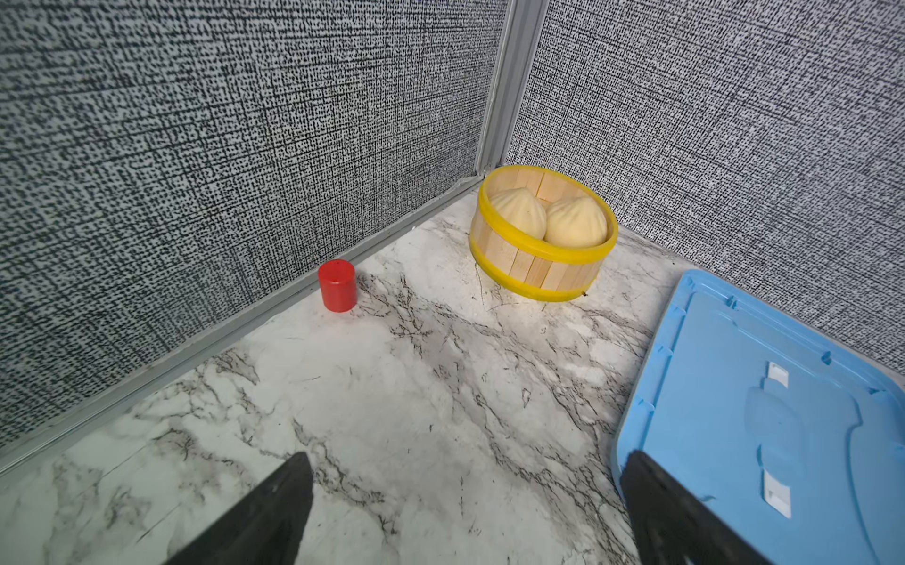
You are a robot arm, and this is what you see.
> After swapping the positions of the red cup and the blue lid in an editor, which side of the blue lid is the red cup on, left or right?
right
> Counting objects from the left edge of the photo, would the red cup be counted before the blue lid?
yes
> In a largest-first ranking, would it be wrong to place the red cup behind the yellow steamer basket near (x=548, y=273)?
no
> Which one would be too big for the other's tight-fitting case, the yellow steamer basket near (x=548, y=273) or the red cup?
the yellow steamer basket
